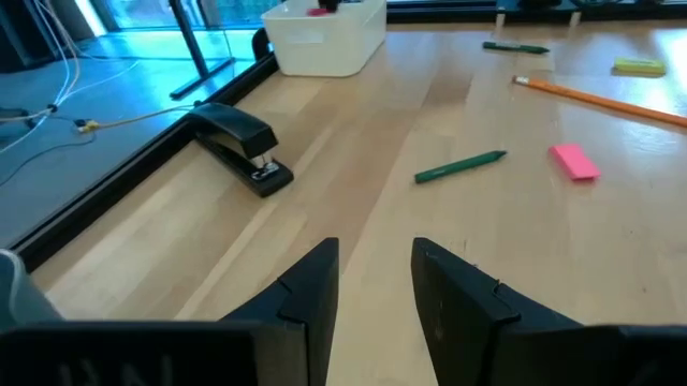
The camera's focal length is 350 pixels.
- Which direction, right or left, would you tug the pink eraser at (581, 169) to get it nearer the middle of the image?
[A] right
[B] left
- [B] left
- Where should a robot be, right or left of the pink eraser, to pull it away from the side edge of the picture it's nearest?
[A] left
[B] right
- [A] left
